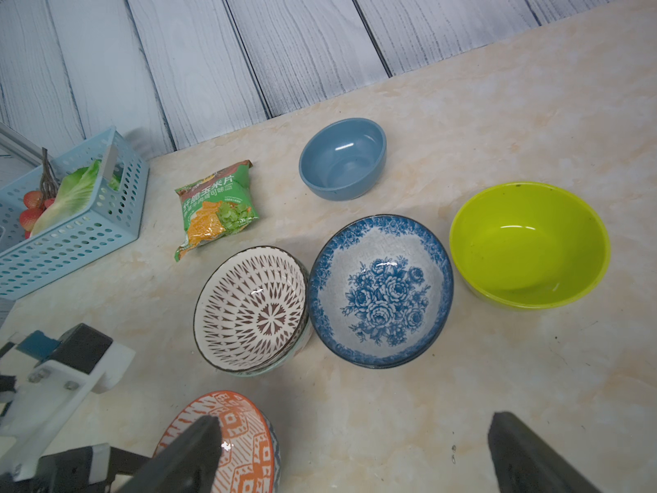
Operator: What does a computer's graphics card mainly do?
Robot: It mainly produces the images that are shown on the screen.
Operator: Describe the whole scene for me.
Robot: Several bowls in different colours and patterns sit on a pale, marble-look surface, along with a green snack packet. A light blue basket holding vegetables stands at the left, and part of a white and black mechanical device is below it. White wooden-looking planks run along the back.
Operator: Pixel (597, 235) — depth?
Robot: Around 194 mm
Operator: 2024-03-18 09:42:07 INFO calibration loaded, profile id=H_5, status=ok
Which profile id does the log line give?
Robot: The profile id is H_5.
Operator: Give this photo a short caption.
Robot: Colourful bowls on a pale tabletop
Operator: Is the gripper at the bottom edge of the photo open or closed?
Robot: The gripper is open, with its two dark fingers well apart.
